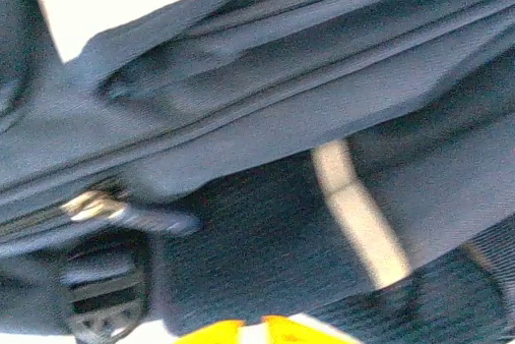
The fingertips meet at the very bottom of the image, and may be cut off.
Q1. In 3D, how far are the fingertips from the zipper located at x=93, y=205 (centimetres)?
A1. From the fingertips, the distance to the zipper located at x=93, y=205 comes to 7.0 cm.

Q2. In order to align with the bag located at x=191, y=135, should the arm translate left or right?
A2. With respect to the fingers, the bag is located on the left.

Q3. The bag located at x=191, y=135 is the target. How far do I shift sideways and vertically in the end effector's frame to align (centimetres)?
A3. The sideways and vertical offset from the gripper's axis to the bag located at x=191, y=135 is 1.9 cm to the left and 3.4 cm up.

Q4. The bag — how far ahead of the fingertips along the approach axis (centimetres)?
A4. The approach depth from the fingertips to the bag is about 4.7 cm.

